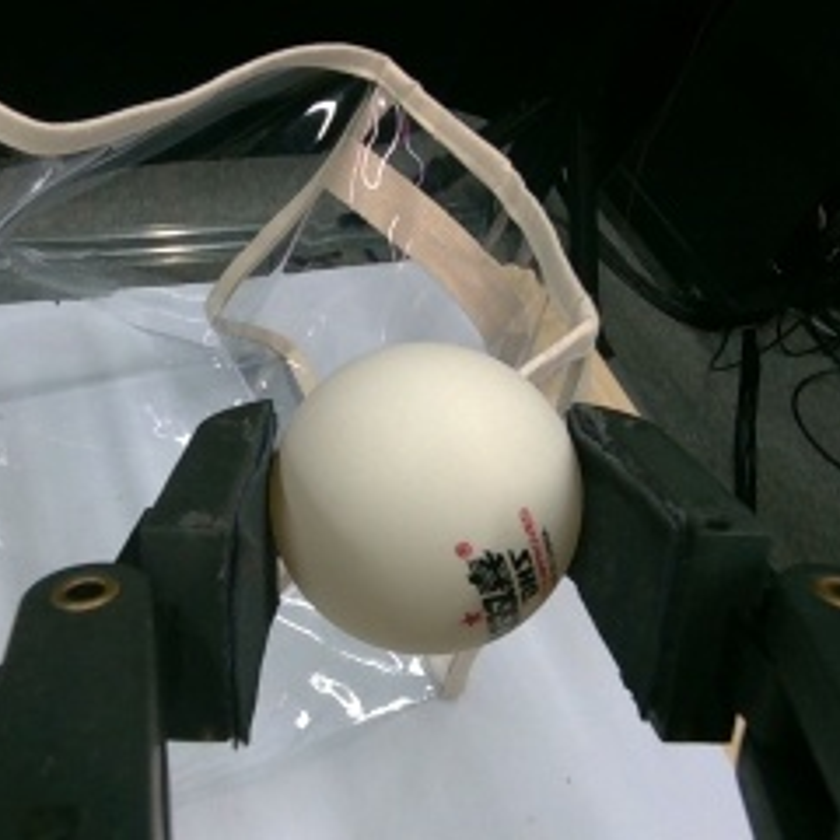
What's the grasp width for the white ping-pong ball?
Around 36 mm across.
